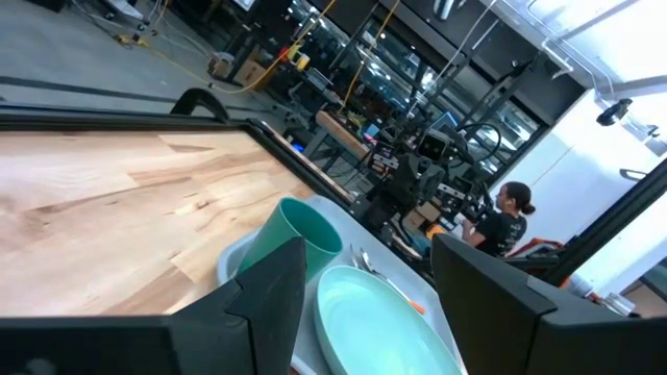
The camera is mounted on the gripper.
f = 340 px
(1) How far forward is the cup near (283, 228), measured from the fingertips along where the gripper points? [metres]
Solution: 0.174 m
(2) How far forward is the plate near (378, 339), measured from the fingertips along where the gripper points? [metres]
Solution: 0.254 m
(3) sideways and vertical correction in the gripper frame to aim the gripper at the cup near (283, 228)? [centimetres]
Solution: 5.8 cm to the left, 7.9 cm down
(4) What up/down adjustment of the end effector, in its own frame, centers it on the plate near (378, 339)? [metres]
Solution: 0.280 m down
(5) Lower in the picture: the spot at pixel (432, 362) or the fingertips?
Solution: the spot at pixel (432, 362)
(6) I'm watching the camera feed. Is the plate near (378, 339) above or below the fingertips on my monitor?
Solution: below
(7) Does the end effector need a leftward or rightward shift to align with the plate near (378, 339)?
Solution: right
